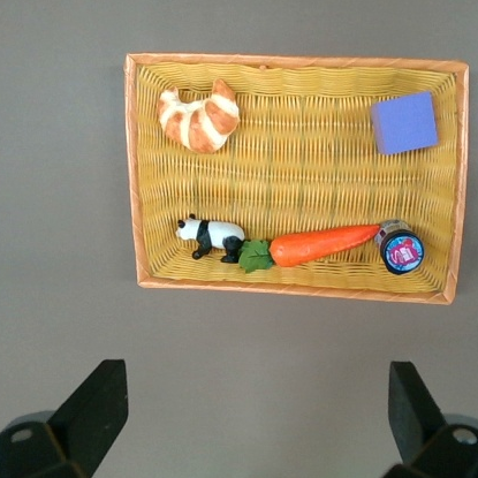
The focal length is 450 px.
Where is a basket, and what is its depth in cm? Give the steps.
Pixel: (301, 167)
Edge pixels: (130, 173), (465, 182)
Apparent size = √((465 - 130)² + (182 - 173)²) = 335 px
True size ≈ 39.6 cm
Depth = focal length · true size / apparent size = 450 · 39.6 / 335 = 53.2 cm
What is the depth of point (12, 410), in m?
0.67
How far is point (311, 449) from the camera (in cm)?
64.9
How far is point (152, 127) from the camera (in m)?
0.56
